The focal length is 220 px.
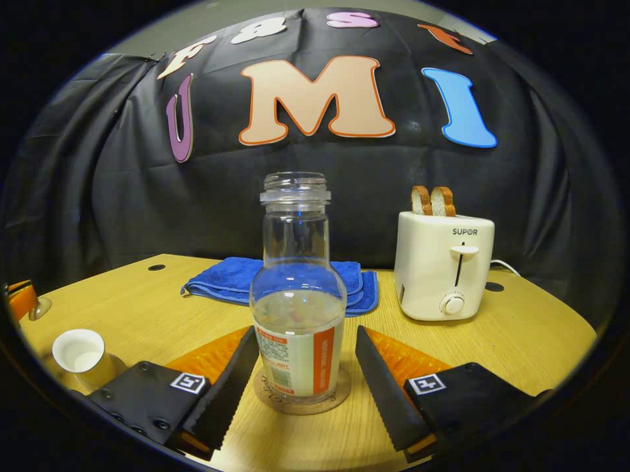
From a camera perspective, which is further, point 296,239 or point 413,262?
point 413,262

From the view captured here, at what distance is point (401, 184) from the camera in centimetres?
42.6

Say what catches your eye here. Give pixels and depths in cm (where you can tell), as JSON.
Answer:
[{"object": "round coaster", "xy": [302, 401]}, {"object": "clear water bottle", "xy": [299, 328]}, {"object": "white toaster", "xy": [447, 269], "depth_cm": 22.2}, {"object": "folded blue towel", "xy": [229, 278], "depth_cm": 38.8}, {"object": "white teacup", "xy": [79, 350]}, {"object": "wooden table", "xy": [515, 341]}]

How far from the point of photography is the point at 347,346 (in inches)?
8.61

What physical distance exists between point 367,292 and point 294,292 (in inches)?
10.39

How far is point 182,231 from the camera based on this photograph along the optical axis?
0.587 m

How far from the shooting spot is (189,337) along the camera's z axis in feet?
0.699

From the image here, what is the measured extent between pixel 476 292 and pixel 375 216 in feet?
0.951

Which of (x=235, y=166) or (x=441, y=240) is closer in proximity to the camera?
(x=441, y=240)

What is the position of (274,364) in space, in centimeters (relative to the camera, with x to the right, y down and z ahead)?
(-2.6, 9.3, 11.0)

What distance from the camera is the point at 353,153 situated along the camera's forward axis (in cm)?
43.0

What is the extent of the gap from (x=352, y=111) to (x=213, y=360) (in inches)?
21.07

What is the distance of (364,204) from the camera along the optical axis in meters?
0.453

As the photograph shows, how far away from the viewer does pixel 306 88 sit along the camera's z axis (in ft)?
1.322

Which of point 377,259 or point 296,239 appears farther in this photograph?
point 377,259

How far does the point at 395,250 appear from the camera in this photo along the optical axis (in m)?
0.467

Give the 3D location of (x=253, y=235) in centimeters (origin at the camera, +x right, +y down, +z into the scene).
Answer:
(-16.0, -0.3, 53.2)

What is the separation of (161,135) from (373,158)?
2.345ft
